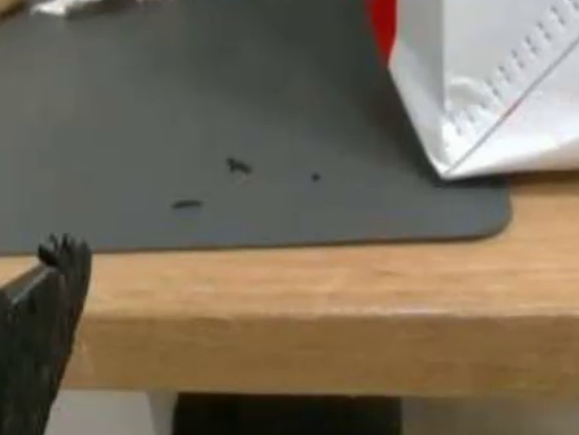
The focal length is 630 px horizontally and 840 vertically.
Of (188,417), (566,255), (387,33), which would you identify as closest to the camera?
(566,255)

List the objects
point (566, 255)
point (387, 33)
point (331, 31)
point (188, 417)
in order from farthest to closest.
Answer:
point (188, 417), point (331, 31), point (387, 33), point (566, 255)

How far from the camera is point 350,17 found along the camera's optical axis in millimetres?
408

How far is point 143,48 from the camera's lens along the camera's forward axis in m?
0.399

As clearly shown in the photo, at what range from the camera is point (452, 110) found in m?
0.213

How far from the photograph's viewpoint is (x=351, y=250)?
7.94 inches

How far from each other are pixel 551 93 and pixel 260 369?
11.3 cm

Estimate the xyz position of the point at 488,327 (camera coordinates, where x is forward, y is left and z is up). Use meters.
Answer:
(0.173, -0.055, -0.023)

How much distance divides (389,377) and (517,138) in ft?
0.250

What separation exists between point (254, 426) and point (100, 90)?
959 millimetres

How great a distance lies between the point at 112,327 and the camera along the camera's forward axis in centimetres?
19.3

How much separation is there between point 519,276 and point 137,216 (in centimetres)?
13.5

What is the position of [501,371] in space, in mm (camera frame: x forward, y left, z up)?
(176, -60, -33)

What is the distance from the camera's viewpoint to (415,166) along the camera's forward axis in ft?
0.778

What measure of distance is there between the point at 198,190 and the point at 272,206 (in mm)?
34

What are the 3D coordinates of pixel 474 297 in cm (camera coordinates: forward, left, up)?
(17.7, -5.2, -1.7)

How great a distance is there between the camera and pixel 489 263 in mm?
187

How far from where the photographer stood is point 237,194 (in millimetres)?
238

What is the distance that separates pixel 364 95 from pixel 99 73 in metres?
0.161

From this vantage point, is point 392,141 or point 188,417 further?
point 188,417

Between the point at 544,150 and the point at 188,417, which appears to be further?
the point at 188,417

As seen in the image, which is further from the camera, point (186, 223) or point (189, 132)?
point (189, 132)

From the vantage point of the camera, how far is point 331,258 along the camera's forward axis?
0.199m
